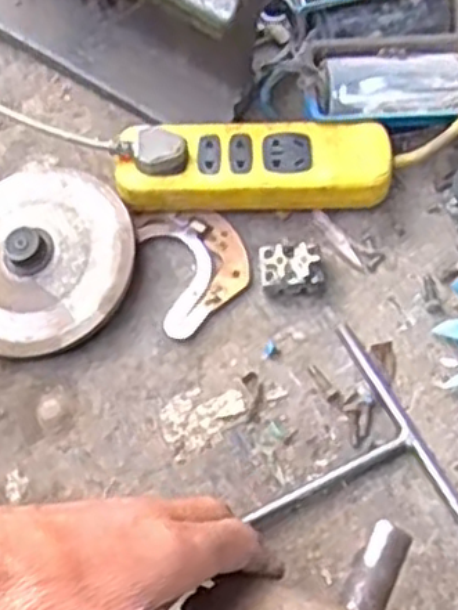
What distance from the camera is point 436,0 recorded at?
0.67 m

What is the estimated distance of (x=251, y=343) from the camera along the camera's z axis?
24.10 inches

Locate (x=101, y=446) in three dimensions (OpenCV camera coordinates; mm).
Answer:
(-85, 95, 585)

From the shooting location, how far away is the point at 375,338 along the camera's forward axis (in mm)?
611

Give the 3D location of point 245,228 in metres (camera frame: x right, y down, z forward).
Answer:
(0.012, -0.056, 0.651)

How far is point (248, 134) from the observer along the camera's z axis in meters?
0.63

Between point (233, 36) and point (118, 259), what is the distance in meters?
0.17

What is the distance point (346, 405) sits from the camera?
0.59 m

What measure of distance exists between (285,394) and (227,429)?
0.05 m

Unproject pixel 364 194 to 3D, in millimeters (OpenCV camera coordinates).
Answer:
(94, -77, 626)

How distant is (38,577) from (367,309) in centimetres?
36.1

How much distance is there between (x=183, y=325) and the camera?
2.015ft

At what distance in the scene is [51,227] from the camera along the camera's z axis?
62.4cm

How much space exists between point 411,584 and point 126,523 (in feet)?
0.84

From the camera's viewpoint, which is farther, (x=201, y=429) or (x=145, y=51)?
(x=145, y=51)

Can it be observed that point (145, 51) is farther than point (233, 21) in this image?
Yes

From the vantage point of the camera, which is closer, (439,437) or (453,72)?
(439,437)

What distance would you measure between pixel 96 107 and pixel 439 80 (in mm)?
261

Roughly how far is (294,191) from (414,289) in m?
0.11

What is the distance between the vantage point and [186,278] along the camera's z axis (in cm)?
63.0

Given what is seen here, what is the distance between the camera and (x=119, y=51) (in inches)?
27.28
